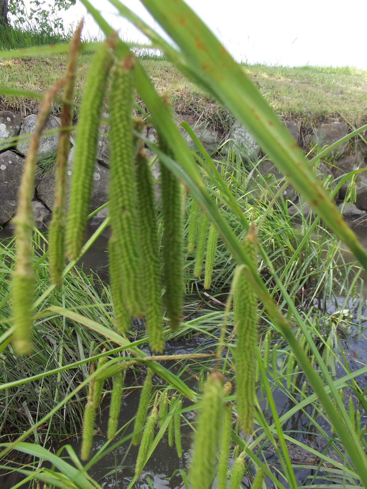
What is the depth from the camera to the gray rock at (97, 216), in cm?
368.0
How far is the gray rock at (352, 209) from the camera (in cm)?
428.9
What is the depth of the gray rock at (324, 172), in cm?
411.3
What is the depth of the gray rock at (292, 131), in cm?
406.2
